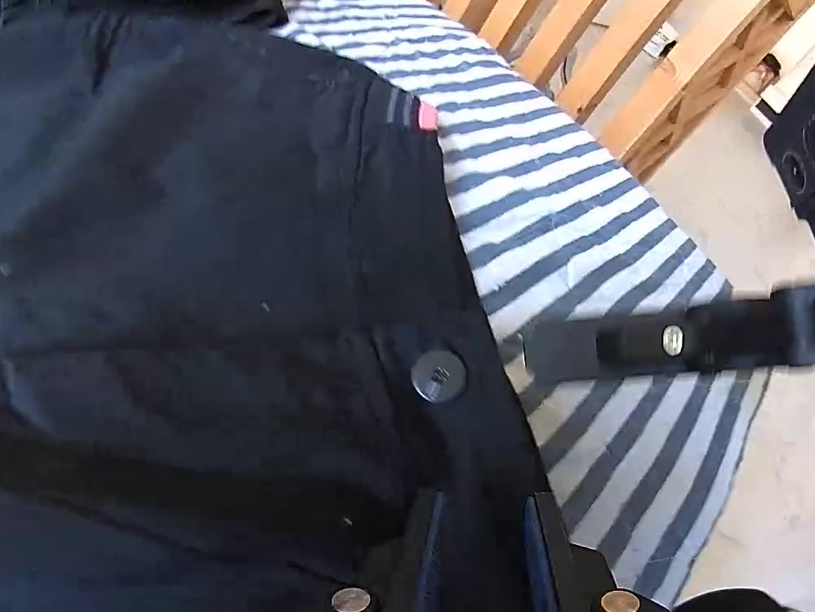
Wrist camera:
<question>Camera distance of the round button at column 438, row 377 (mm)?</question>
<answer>Approximately 169 mm</answer>
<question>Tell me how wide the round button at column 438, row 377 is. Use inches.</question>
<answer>Approximately 0.7 in</answer>
